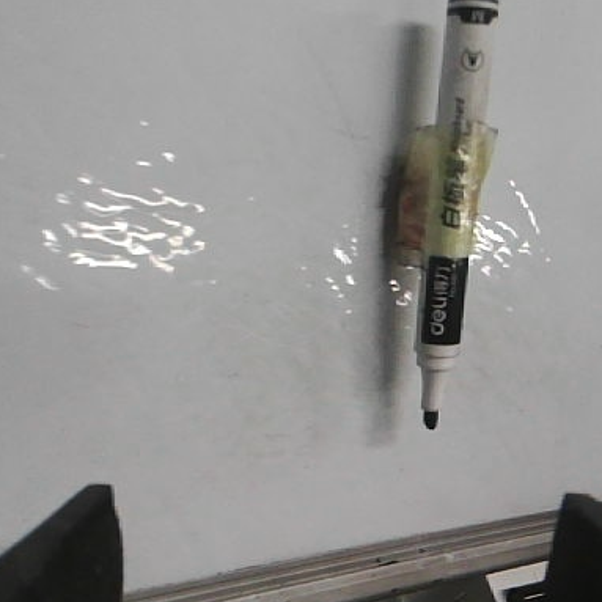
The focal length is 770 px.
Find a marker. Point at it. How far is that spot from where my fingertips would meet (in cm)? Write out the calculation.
Where the fingertips would meet: pixel (339, 544), depth: about 11.6 cm
Marker: pixel (464, 139), depth: about 22.7 cm
Forward = object depth - fingertip depth = 22.7 - 11.6 = 11.1 cm
Right of the fingertips: about 3.6 cm
Down from the fingertips: about -8.7 cm
Total distance = sqrt(forward^2 + right^2 + down^2) = sqrt(11.1^2 + 3.6^2 + (-8.7)^2) = 14.6 cm
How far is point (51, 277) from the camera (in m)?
0.203
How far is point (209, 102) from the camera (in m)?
0.214
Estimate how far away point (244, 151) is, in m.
0.222
